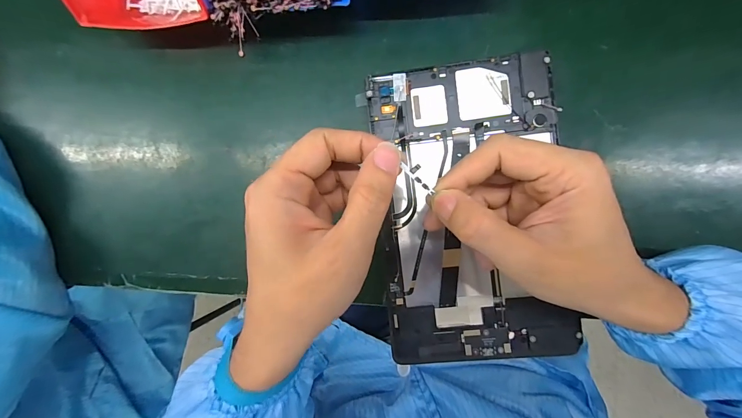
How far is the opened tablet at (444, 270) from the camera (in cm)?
27.4
